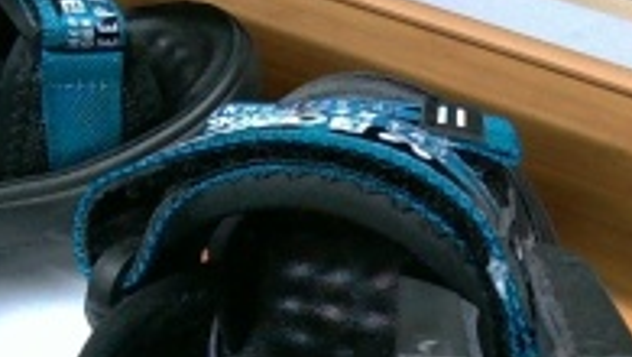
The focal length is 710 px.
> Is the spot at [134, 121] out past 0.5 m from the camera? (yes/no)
no
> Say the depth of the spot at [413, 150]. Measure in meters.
0.085 m
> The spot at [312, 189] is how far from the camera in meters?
0.083 m
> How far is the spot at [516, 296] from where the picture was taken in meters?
0.083 m
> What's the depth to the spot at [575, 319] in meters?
0.076 m
